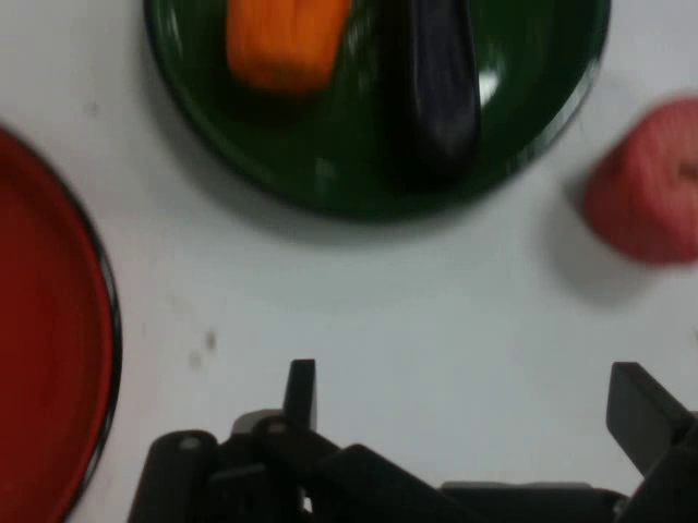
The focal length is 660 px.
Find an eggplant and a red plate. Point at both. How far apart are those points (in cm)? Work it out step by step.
Eggplant: at (430, 33), depth ≈ 30.1 cm
Red plate: at (59, 305), depth ≈ 32.5 cm
Offset in the image plane ≈ 21.8 cm
Depth offset = 32.5 - 30.1 = 2.4 cm
Total distance = √(offset in the image plane² + depth offset²) = √(21.8² + 2.4²) = 21.9 cm
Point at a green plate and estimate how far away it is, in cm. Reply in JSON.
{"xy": [325, 153], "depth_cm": 33.5}
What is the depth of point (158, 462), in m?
0.117
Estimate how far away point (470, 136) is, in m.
0.303
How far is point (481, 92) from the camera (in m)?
0.342
